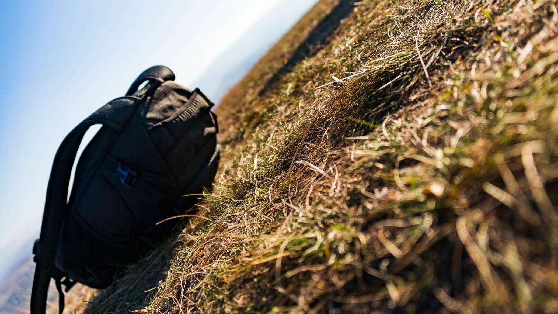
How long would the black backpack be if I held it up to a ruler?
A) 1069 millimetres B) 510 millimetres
B

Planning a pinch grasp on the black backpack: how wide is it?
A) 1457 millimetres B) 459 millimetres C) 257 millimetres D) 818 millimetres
C

